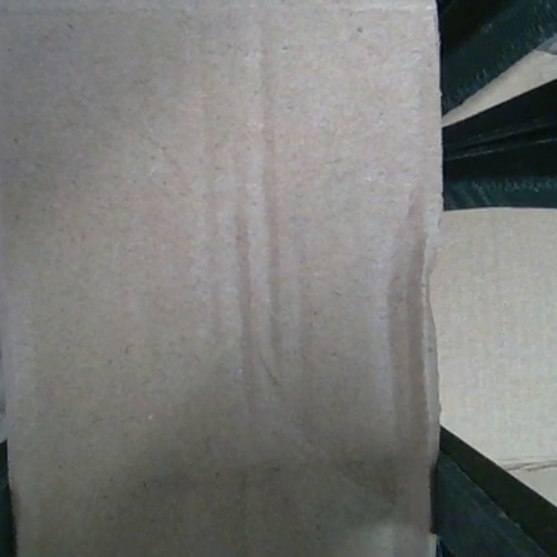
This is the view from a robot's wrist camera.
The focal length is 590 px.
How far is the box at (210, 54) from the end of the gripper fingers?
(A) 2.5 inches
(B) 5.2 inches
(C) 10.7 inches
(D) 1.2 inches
(A) 2.5 inches
